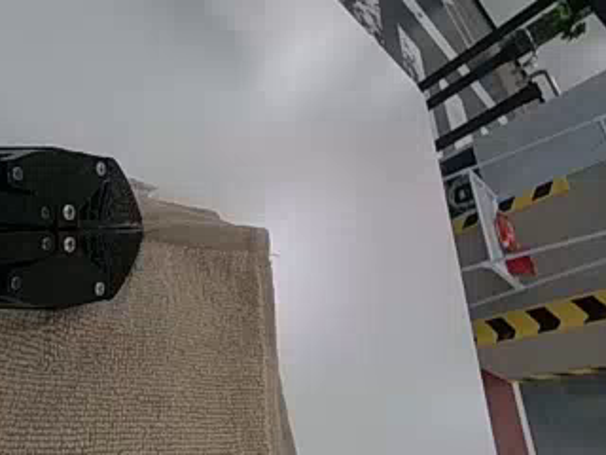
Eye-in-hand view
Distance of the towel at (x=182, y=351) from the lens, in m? That's 0.220 m.
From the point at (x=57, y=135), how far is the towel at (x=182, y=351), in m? It comes to 0.140 m.
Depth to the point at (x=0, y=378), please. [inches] Approximately 6.2 in.
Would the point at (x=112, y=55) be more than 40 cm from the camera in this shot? no
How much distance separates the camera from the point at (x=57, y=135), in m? 0.222 m, roughly.
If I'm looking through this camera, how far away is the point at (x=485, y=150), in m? Approximately 2.462 m.
